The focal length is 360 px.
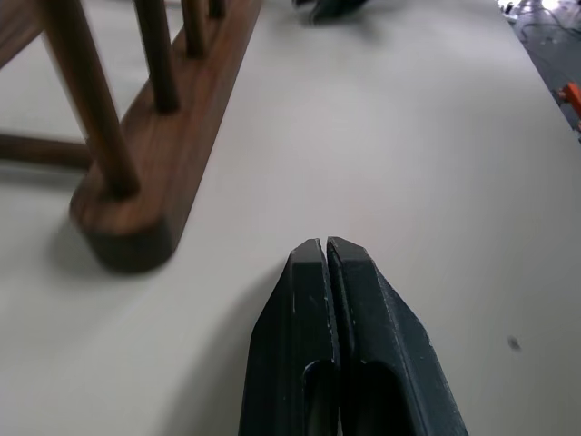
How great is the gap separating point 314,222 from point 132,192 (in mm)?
55

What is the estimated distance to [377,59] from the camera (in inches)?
7.55

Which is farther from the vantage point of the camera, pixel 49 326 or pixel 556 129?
pixel 556 129

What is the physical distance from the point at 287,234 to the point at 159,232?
0.039 m

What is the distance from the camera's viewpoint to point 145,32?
0.096 metres

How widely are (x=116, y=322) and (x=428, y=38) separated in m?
0.224

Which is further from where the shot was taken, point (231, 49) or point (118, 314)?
point (231, 49)

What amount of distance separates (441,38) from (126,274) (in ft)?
0.729

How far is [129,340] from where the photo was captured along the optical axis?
88 millimetres

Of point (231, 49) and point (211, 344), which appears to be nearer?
point (211, 344)

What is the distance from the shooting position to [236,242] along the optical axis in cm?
10.9

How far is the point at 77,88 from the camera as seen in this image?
67mm

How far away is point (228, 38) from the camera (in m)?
0.153

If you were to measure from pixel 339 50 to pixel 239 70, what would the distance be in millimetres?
59

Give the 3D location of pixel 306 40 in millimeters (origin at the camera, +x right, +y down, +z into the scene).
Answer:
(9, -98, 197)

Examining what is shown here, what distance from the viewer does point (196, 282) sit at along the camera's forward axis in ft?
0.328

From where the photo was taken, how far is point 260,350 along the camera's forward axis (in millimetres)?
62

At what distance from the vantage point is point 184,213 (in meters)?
0.108

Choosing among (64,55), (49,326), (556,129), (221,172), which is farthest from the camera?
(556,129)

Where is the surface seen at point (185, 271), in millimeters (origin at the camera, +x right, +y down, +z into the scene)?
(-30, 15, 102)

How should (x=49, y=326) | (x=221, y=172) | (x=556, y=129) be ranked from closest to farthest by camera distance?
(x=49, y=326), (x=221, y=172), (x=556, y=129)

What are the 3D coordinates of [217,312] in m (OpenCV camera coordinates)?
(-0.019, 0.025, 0.095)

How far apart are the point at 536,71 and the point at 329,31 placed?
0.122m
